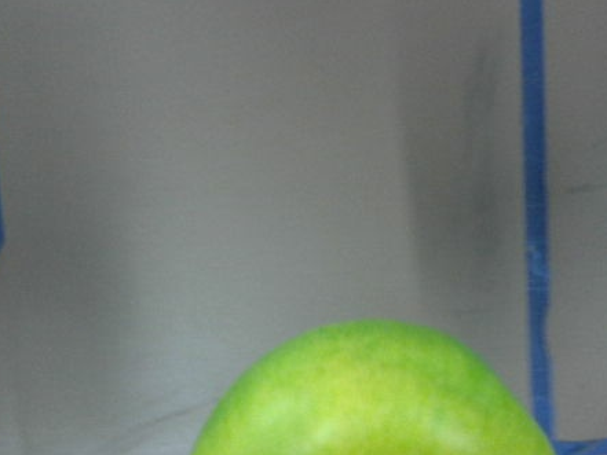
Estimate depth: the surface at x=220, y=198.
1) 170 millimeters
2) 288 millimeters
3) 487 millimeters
2
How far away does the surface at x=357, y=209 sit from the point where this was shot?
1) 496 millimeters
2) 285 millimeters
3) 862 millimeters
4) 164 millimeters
2
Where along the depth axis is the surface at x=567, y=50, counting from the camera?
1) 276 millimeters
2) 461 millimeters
1
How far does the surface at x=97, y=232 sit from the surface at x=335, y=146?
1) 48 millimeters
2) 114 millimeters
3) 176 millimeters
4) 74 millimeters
2
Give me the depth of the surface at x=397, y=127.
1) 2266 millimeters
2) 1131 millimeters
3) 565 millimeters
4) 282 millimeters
4
